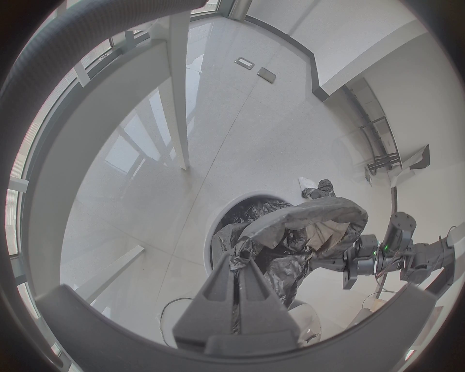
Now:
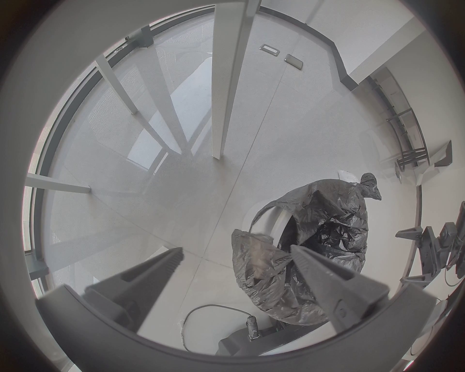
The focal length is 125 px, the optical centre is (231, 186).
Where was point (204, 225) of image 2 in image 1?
[173, 226]
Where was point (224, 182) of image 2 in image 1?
[190, 189]
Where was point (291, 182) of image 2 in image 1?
[251, 188]
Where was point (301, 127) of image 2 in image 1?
[264, 138]
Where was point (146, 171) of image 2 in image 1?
[123, 177]
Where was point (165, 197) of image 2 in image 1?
[140, 202]
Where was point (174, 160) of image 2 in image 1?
[147, 170]
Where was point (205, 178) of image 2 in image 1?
[174, 186]
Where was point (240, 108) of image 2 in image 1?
[208, 122]
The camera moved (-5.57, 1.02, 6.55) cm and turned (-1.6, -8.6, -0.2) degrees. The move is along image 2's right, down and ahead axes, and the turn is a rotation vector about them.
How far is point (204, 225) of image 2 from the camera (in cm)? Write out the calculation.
Same point in image 1: (173, 226)
Lens distortion: too large to triangulate
Estimated depth ≈ 34.6 cm
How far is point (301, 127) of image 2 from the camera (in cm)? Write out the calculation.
Same point in image 1: (264, 138)
Lens distortion: too large to triangulate
Estimated depth ≈ 44.4 cm
